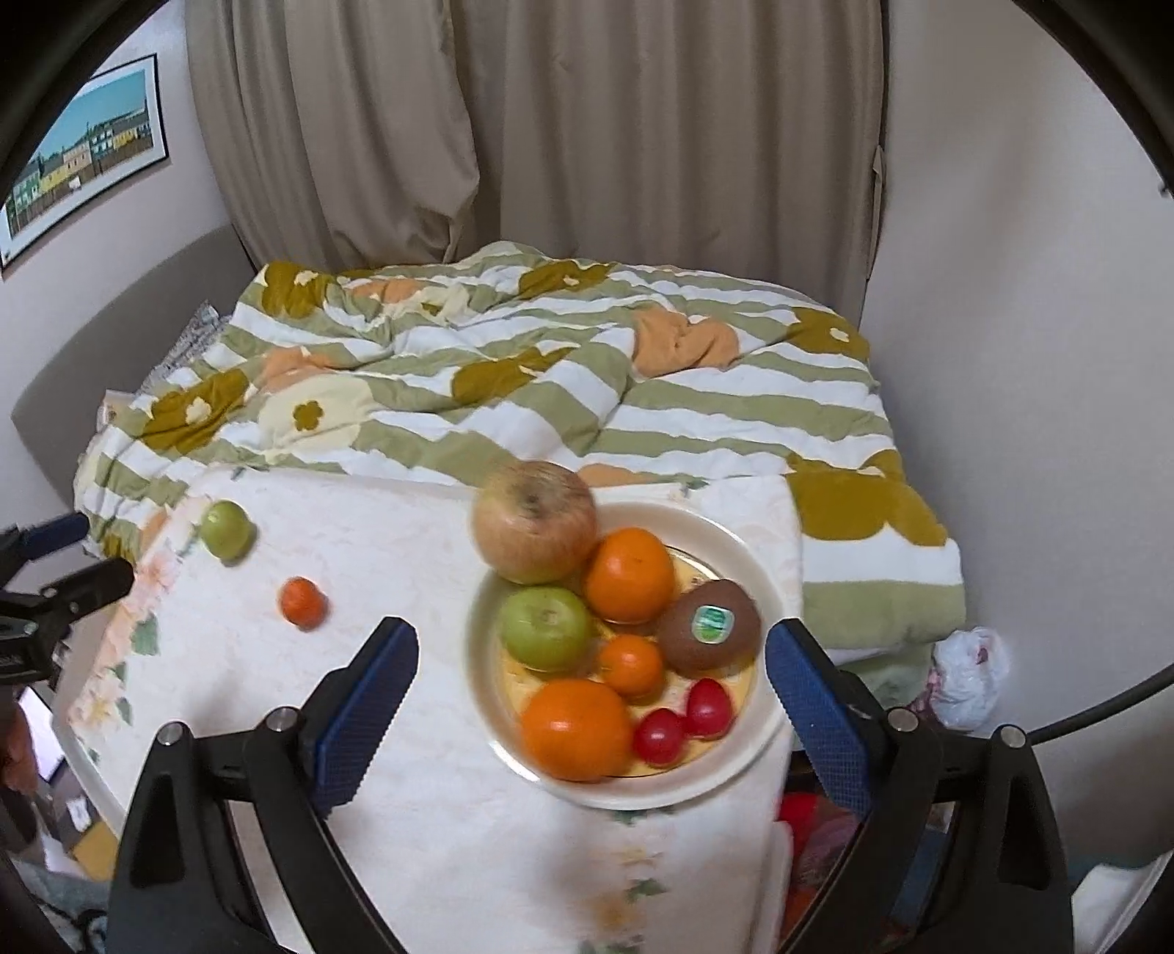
Operator: Suppose the fingers open to 4 inches. Is the big apple at (535, 519) narrow enough to slip between them? Reply YES or NO.
Robot: YES
Operator: On the image's horizontal axis, does the green apple at (545, 627) fall left or right of the cream plate at (756, 565)?
Robot: left
Operator: The big apple at (535, 519) is fixed in place; which horizontal direction should the cream plate at (756, 565) be shifted to reach it?
Robot: left
